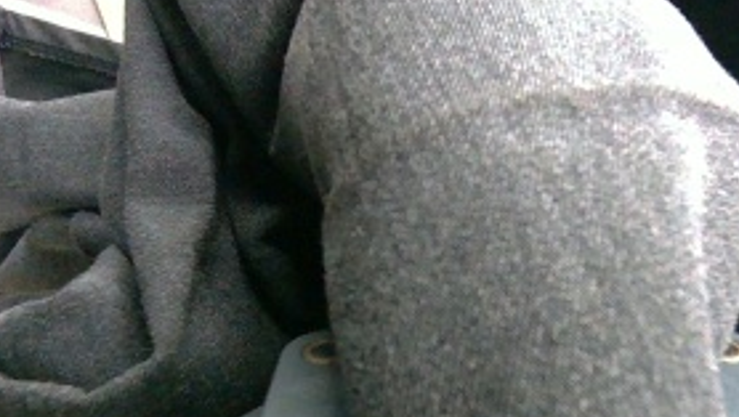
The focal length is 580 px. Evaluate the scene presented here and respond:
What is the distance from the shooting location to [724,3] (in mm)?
1123

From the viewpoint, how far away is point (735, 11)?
1.108 m

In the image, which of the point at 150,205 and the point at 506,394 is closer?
the point at 506,394

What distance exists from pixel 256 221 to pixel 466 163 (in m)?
0.057

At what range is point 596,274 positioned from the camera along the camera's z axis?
58mm

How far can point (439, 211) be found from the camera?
65 mm

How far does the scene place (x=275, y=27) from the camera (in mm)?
98

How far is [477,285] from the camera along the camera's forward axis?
6.1 centimetres

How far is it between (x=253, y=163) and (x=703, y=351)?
0.083m

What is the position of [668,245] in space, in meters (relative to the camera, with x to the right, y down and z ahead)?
(0.032, 0.004, 0.059)

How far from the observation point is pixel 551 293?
0.191 ft

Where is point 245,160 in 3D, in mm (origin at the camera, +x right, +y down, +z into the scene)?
(-23, -9, 113)

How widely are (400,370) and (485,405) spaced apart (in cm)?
1.1

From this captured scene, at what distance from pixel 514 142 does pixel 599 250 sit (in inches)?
0.60

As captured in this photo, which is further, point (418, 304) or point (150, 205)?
point (150, 205)

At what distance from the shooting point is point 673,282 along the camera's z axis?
0.189 ft

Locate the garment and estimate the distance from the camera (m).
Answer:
(517, 205), 0.062 m
